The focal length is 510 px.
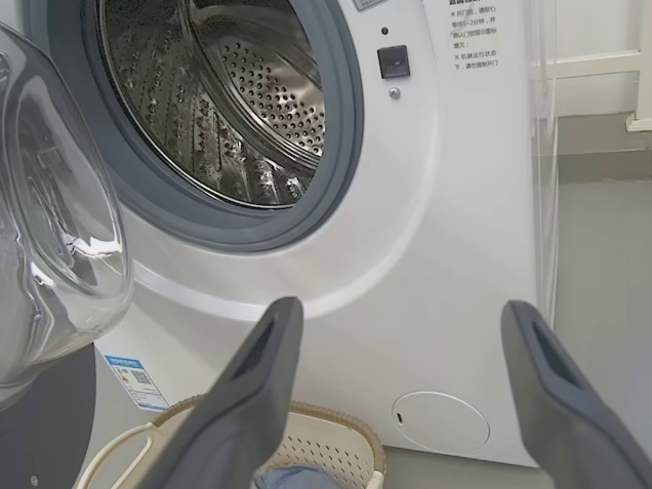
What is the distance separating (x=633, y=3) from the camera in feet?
3.00

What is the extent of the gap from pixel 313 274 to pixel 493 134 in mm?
234

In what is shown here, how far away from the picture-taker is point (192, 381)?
2.167 feet

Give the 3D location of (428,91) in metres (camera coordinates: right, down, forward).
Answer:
(0.071, -0.106, 0.341)

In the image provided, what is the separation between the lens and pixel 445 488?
54.3cm

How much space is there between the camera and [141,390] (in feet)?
2.38

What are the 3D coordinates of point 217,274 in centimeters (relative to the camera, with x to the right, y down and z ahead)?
(-11.1, 3.1, 54.5)

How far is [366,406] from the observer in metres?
0.55

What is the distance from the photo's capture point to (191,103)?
607mm

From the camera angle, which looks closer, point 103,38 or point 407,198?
point 407,198

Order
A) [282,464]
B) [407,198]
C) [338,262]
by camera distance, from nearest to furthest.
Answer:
[407,198], [338,262], [282,464]

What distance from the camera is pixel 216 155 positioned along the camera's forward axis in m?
0.60

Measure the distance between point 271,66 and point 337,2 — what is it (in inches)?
14.10

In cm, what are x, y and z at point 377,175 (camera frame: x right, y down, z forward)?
(4.2, -5.5, 40.1)

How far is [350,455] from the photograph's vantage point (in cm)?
50.8

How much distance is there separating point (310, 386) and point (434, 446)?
0.15 meters

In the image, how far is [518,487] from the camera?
1.701 feet

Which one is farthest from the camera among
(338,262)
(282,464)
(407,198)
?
(282,464)

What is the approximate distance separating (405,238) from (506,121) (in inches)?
5.18

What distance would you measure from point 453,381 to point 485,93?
0.925 feet

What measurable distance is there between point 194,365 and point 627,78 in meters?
1.01

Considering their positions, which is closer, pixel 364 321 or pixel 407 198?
pixel 407 198
